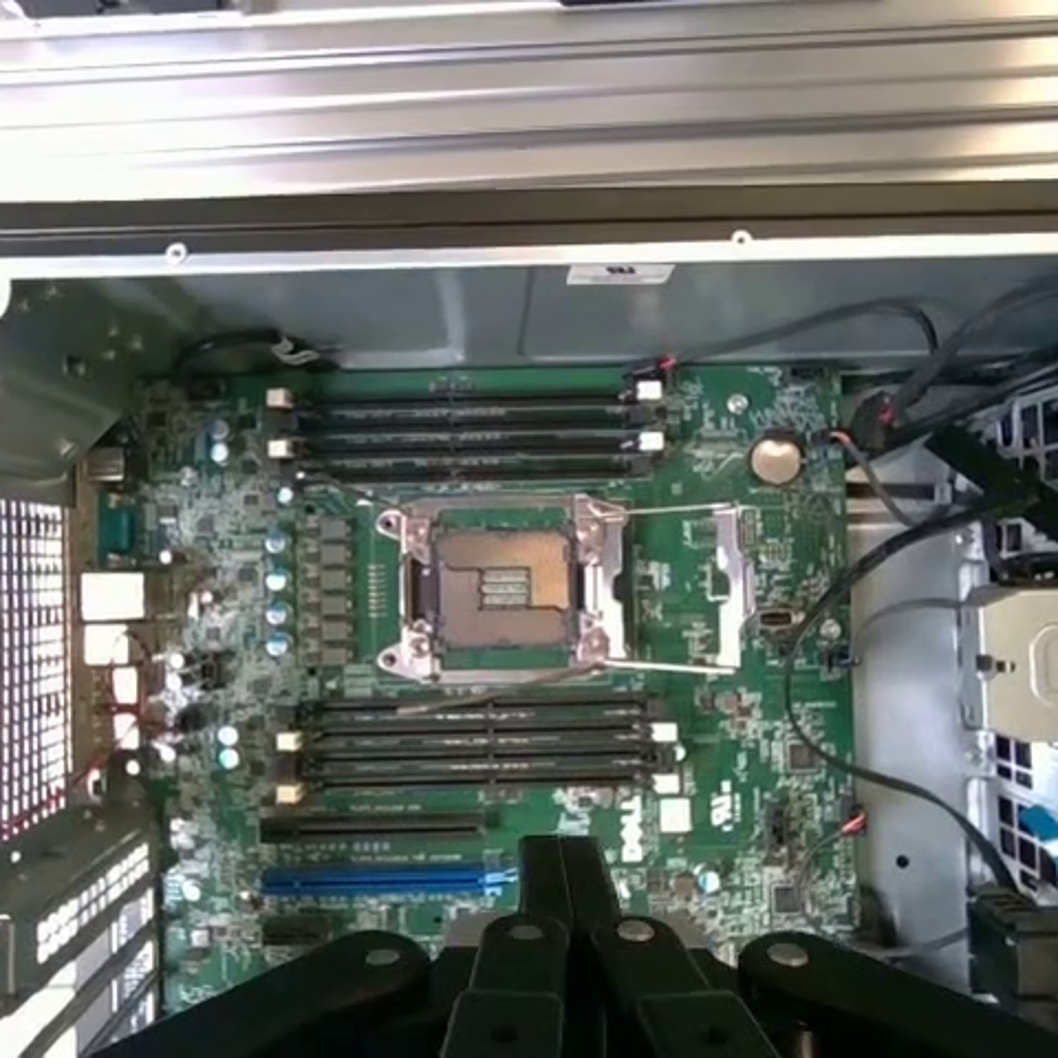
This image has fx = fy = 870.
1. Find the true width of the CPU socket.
Approx. 0.087m.
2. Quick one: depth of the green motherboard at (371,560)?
Approx. 0.357m.
